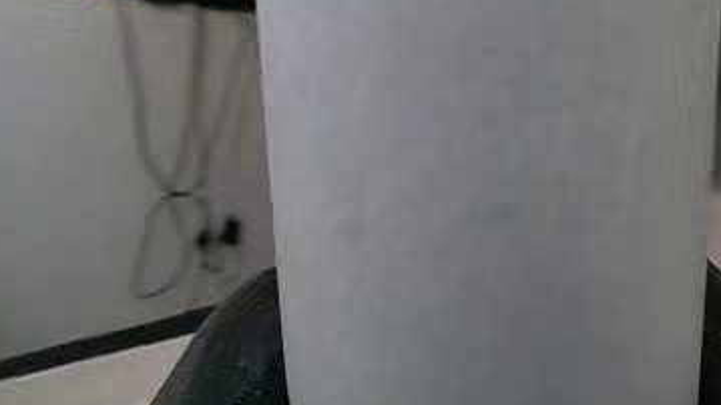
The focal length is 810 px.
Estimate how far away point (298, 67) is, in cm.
6.1
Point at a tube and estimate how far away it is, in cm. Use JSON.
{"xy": [483, 183], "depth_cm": 5.6}
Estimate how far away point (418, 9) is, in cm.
5.5
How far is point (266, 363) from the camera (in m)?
0.070
